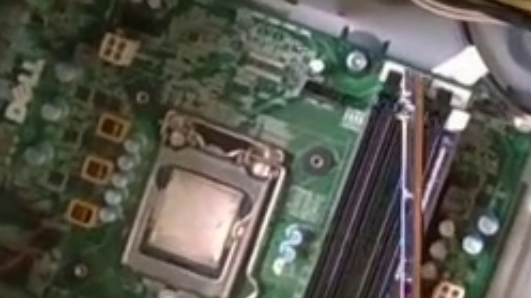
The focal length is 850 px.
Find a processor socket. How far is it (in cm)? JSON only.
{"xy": [217, 181], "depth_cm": 33.8}
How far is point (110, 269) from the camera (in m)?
0.344
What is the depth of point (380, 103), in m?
0.345
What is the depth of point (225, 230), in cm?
33.9
